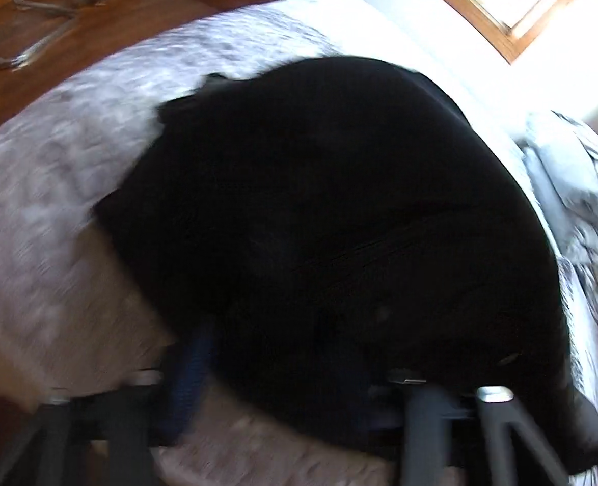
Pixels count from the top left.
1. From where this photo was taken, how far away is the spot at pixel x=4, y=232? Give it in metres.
0.135
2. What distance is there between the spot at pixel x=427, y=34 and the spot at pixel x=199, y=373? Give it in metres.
2.146
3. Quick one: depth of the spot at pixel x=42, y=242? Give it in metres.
0.149
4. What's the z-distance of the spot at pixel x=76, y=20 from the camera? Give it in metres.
0.827
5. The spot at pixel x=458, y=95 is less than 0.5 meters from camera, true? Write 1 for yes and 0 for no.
0
